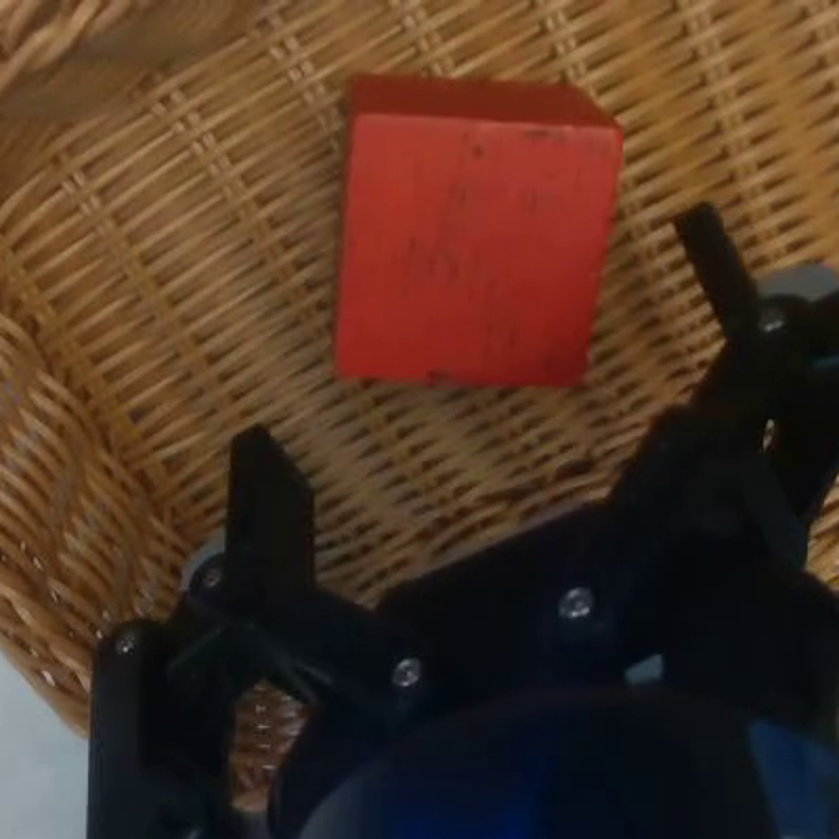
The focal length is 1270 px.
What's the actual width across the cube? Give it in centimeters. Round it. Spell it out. Five centimetres.
